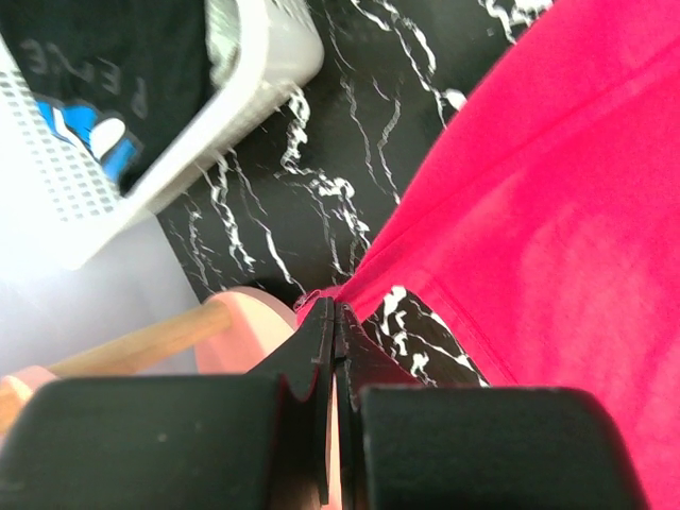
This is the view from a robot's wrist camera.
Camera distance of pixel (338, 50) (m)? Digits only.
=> 0.279
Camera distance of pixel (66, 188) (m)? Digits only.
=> 0.410
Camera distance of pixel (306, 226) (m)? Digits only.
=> 0.337
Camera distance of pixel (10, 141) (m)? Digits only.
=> 0.396
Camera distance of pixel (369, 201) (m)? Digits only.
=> 0.295
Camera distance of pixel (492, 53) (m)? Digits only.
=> 0.224
